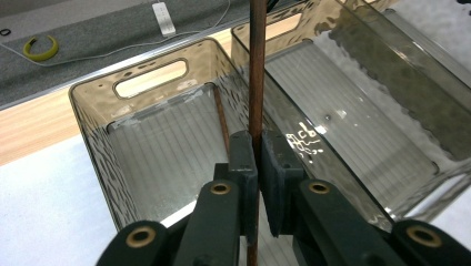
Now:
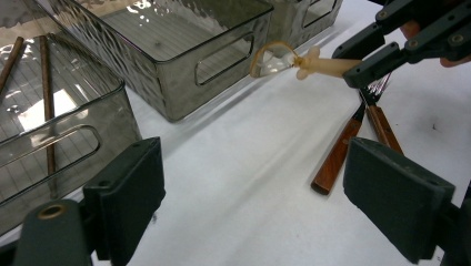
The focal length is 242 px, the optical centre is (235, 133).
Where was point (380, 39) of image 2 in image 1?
moved
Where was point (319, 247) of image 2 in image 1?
out of view
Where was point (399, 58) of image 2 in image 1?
moved
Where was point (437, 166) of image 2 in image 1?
out of view
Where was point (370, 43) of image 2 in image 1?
moved
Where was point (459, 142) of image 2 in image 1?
out of view
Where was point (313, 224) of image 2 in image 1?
out of view
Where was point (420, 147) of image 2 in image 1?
out of view
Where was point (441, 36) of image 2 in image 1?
out of view
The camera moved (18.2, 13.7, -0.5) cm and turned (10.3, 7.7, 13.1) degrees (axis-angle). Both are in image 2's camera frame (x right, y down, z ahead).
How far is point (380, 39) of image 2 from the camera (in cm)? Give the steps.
Same point in image 1: it moved, so can't triangulate
Depth by eye ~ 19.4 cm
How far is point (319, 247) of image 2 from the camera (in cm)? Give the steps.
Same point in image 1: out of view, so can't triangulate
Depth by eye ~ 18.3 cm
